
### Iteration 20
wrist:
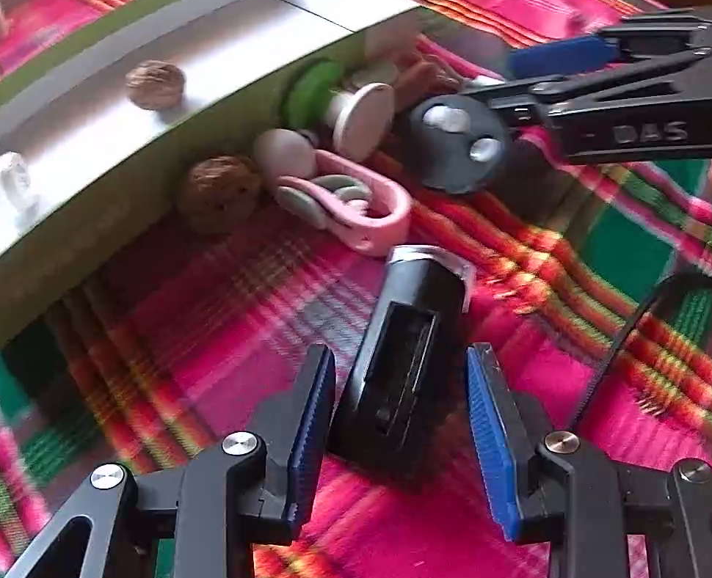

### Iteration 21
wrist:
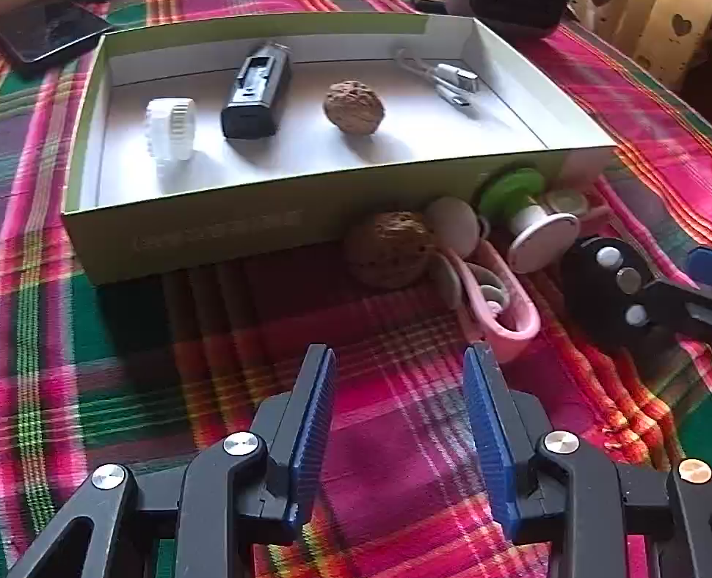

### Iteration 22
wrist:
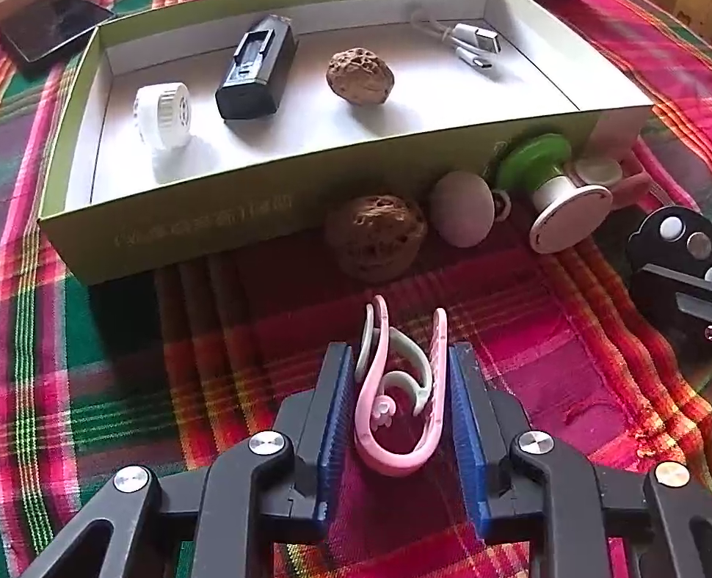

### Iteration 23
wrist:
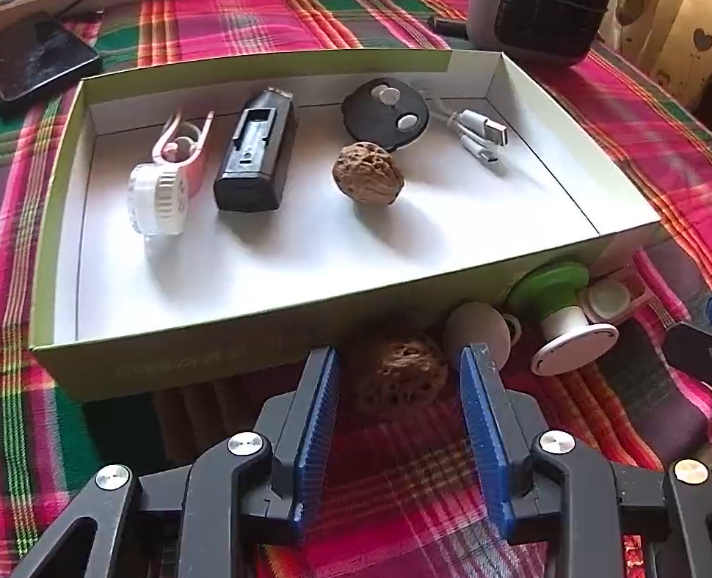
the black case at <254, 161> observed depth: 17.2 cm
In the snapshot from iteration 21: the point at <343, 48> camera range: 25.2 cm
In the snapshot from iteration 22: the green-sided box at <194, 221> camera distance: 13.4 cm
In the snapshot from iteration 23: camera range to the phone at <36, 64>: 22.3 cm
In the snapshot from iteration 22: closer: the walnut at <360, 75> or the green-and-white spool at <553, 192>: the green-and-white spool
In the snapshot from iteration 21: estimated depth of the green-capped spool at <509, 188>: 17.2 cm
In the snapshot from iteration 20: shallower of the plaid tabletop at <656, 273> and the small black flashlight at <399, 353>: the small black flashlight
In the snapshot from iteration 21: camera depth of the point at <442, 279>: 16.2 cm
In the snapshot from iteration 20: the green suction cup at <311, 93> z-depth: 16.6 cm
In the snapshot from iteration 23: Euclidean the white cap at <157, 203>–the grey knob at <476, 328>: 11.9 cm
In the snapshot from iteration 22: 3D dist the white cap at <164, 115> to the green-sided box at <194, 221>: 5.8 cm
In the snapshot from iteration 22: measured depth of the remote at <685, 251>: 13.5 cm
